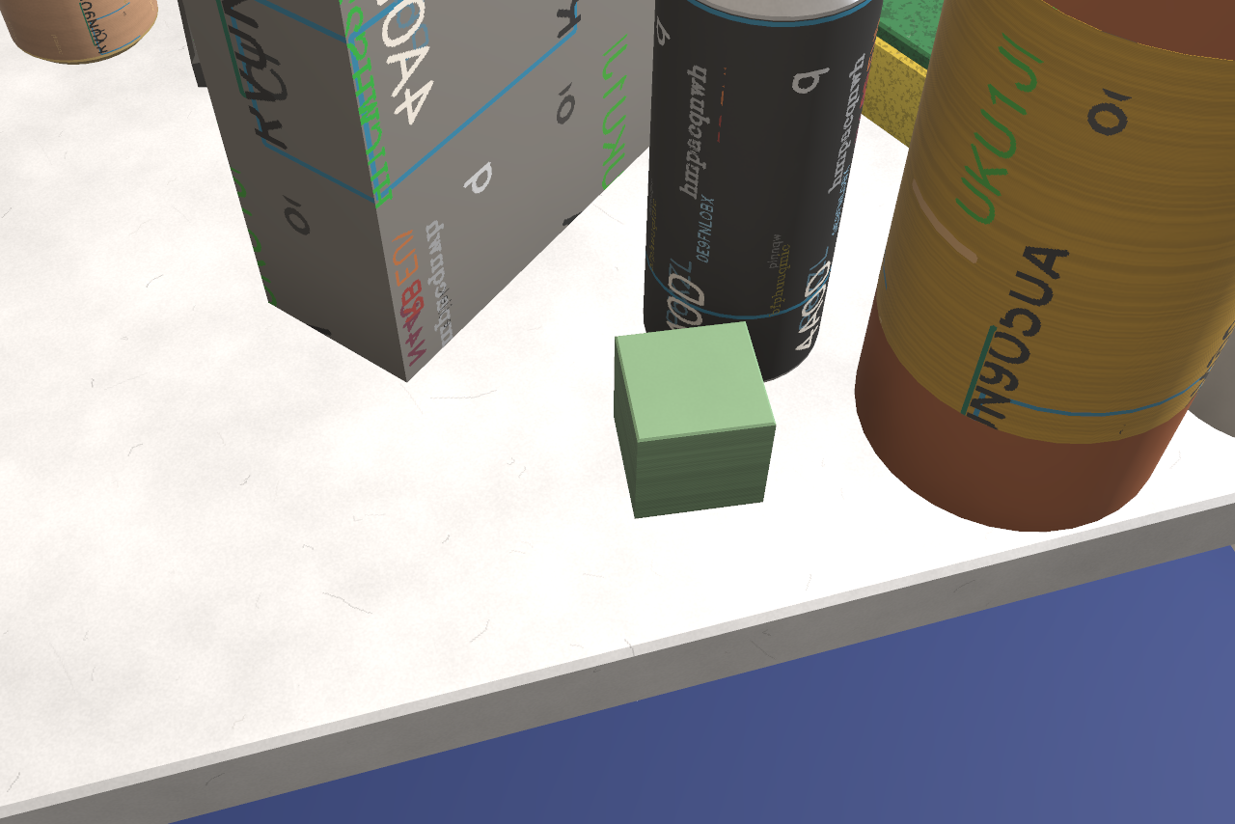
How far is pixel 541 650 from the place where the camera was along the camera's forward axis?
339mm

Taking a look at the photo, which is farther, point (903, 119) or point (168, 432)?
point (903, 119)

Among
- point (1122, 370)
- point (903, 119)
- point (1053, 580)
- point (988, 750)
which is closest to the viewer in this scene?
point (1122, 370)

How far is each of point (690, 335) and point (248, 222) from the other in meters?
0.132

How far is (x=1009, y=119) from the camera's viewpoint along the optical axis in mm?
272

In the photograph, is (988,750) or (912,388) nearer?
(912,388)

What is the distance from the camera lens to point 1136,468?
350mm

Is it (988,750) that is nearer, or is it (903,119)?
(903,119)

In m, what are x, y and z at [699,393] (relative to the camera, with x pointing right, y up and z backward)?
(0.021, 0.005, -0.345)

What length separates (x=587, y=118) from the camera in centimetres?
40.9

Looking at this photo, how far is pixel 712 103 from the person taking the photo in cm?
31.1

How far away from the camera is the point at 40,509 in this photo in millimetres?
363

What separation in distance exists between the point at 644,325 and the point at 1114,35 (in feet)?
0.593

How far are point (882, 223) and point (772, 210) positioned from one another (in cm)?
11.4

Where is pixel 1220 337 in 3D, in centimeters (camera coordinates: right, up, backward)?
(14.2, 1.8, -31.5)

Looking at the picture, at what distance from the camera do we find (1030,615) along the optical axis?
106.1cm

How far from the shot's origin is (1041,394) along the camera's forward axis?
0.318 m

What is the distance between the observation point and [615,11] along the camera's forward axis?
1.290 feet

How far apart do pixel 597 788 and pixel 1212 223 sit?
774 mm

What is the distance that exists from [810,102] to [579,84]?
10.6 cm

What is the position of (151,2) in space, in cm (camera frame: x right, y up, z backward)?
(-17.0, 14.9, -48.7)

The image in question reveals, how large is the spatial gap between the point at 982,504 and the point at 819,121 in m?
0.114

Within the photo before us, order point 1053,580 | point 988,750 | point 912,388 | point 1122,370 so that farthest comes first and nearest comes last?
point 988,750
point 1053,580
point 912,388
point 1122,370
